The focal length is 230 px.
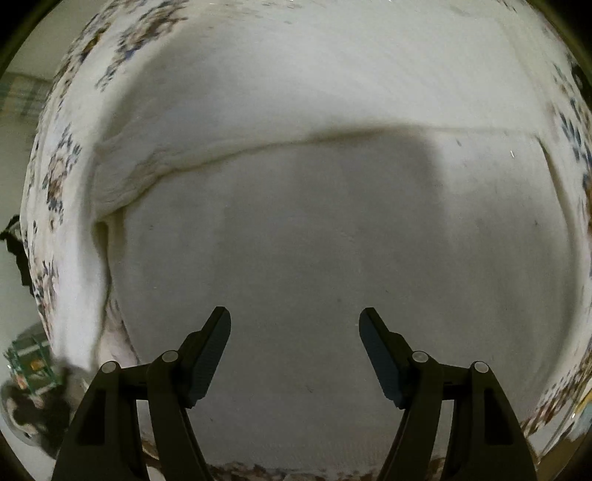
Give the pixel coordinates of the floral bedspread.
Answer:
(51, 177)

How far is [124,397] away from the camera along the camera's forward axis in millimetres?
53
